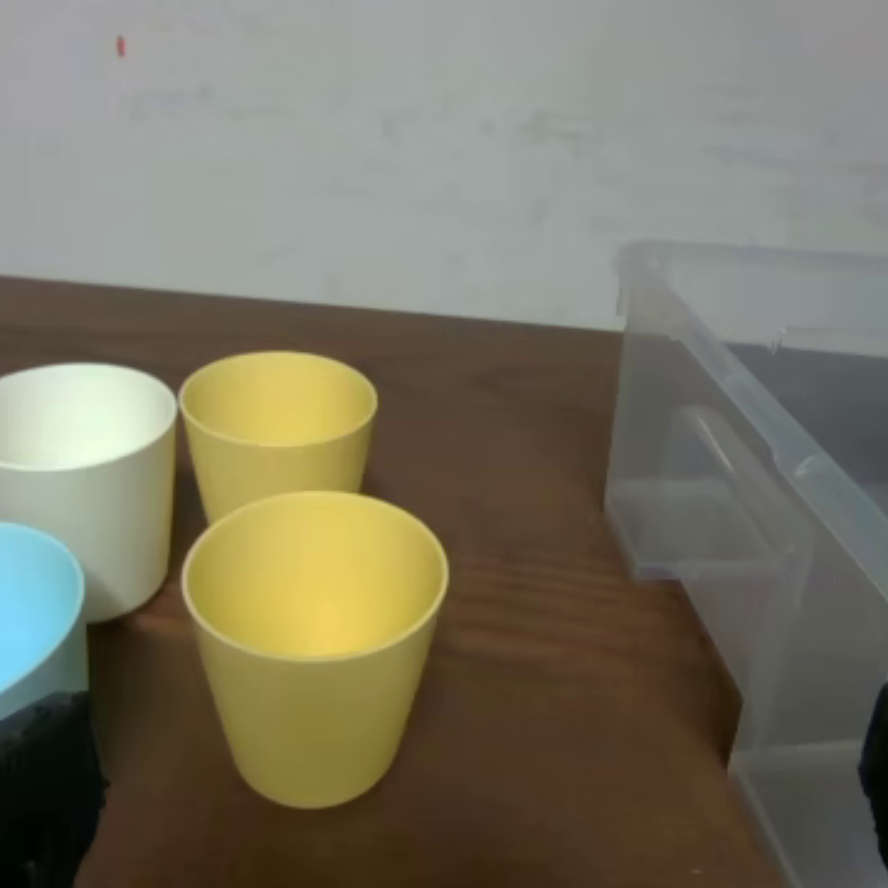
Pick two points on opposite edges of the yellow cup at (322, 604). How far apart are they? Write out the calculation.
Actual size ≈ 9.9 cm
Edges: (291, 494), (374, 783)
Size in pixels = √((374 - 291)² + (783 - 494)²) = 301 px
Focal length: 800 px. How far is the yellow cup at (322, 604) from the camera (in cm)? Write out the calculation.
Depth = focal length × actual size / size in pixels = 800 × 9.9 / 301 = 26.3 cm
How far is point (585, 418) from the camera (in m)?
0.501
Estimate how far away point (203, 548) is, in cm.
23.3
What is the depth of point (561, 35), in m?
0.507
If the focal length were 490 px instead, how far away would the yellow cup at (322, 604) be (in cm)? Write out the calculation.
Depth = focal length × actual size / size in pixels = 490 × 9.9 / 301 = 16.1 cm
